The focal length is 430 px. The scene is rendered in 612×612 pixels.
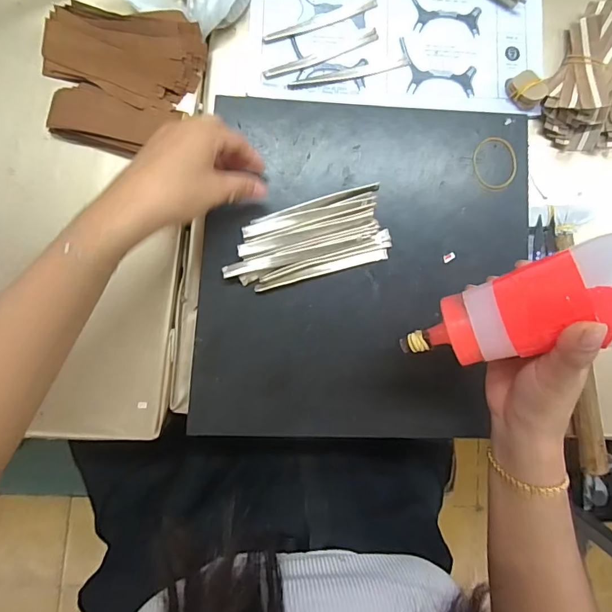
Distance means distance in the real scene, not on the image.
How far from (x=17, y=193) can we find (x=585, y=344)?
1.529 ft

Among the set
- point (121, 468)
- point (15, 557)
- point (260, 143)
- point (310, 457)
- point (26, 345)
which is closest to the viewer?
point (26, 345)

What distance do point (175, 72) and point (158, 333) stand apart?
241 millimetres

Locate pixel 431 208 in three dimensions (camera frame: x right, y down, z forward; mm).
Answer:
(118, -92, 390)

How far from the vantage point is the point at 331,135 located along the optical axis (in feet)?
1.27

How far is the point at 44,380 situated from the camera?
0.31 metres

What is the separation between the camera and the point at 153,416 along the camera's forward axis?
408mm

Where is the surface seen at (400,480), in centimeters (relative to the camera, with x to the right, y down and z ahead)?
(10.4, 18.3, 48.7)

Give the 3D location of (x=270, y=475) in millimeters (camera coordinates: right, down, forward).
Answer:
(-34, 165, 460)

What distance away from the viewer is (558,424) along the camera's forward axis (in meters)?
0.29

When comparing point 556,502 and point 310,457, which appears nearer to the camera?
point 556,502

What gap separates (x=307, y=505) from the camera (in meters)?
0.42

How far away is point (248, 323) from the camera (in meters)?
0.39

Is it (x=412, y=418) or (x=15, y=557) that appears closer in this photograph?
(x=412, y=418)

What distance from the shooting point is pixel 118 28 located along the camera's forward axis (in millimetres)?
367

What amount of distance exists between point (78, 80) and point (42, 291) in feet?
0.78

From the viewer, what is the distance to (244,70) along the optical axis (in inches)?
15.76

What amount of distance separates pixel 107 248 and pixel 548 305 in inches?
10.45

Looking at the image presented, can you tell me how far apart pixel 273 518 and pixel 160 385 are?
159 mm

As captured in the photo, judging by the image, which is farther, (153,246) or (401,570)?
(153,246)

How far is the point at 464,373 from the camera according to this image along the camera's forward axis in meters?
0.39

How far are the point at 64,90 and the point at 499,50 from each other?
42.4 centimetres

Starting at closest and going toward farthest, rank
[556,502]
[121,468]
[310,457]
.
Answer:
[556,502], [310,457], [121,468]
